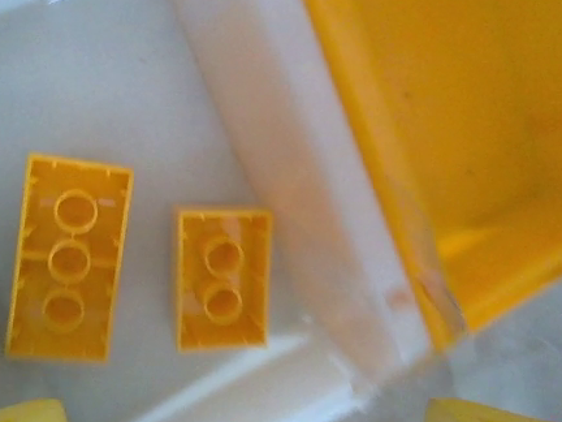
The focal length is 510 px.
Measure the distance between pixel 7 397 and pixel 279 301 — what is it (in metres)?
0.102

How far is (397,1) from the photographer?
0.202 m

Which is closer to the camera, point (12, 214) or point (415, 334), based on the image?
point (415, 334)

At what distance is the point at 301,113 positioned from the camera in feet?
0.389

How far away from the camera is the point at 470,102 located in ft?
0.713

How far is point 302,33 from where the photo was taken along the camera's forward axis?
0.376 ft

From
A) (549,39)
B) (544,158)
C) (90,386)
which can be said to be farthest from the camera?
(544,158)

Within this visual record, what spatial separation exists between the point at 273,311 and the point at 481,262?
82mm

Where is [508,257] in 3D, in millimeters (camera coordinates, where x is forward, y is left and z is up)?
(198, -85, -18)

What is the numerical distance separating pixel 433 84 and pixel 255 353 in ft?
0.422

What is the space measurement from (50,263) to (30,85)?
61mm

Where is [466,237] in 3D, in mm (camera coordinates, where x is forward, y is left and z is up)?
(220, -77, -11)

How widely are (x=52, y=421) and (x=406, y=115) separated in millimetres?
171

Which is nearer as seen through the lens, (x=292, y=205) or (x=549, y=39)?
(x=292, y=205)

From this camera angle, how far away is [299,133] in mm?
124

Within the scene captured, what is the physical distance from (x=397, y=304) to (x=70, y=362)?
0.397 ft

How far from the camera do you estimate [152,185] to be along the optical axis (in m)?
0.182

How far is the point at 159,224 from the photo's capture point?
184 millimetres

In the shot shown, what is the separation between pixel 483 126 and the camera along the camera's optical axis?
22.1 centimetres

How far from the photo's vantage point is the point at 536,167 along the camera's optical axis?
0.232 m

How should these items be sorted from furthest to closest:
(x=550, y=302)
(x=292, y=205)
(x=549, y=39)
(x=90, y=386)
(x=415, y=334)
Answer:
(x=550, y=302), (x=549, y=39), (x=90, y=386), (x=292, y=205), (x=415, y=334)

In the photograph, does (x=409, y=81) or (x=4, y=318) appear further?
(x=409, y=81)

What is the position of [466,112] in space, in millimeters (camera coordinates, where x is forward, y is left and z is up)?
(217, -76, 40)
